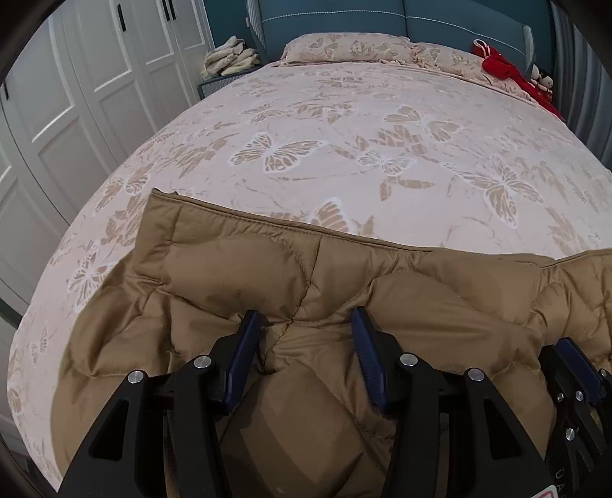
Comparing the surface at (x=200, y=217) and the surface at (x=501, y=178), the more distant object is the surface at (x=501, y=178).
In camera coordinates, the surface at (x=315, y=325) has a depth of 123 millimetres.
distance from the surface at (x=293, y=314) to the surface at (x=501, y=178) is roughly 319 millimetres
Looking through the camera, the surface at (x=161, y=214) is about 143 millimetres away.
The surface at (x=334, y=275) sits 121 millimetres from the camera.
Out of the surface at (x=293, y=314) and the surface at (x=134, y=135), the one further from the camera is the surface at (x=134, y=135).
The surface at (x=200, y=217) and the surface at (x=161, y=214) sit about 33 millimetres from each other.
